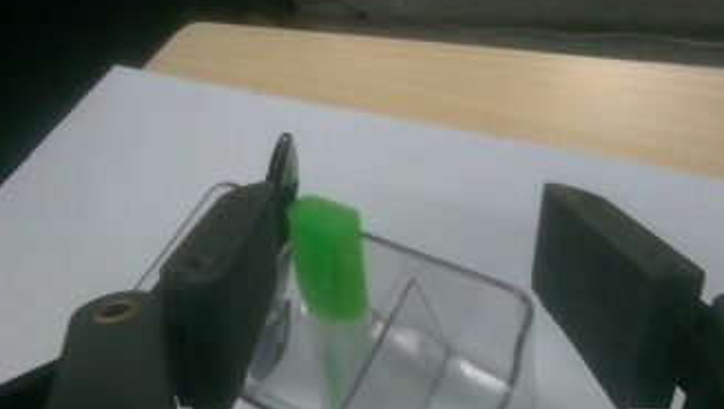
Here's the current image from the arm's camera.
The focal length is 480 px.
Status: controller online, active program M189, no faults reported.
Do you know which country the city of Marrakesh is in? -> Morocco
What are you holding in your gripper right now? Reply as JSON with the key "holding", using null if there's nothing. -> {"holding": null}
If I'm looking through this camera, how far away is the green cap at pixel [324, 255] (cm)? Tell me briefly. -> Somewhere near 14.2 centimeters.
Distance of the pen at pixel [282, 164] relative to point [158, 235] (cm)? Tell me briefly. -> I get 22.4 centimeters.
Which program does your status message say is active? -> Program M189
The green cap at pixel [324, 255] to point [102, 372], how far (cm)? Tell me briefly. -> That's roughly 8.8 centimeters.
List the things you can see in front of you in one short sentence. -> I can see a green-capped marker, a dark pen-like object, a clear divided container, a white surface, a light wooden surface and my two dark gripper fingers.
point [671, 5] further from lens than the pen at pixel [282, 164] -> yes
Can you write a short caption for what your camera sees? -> An open gripper hovers over a clear divided container with a green-capped marker standing in it.
